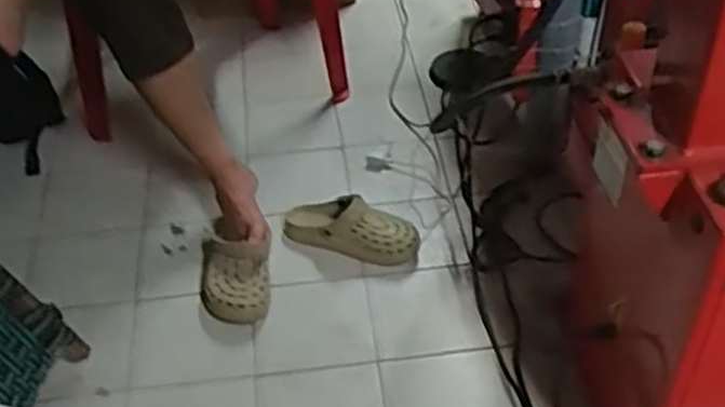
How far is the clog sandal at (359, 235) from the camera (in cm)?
156.9
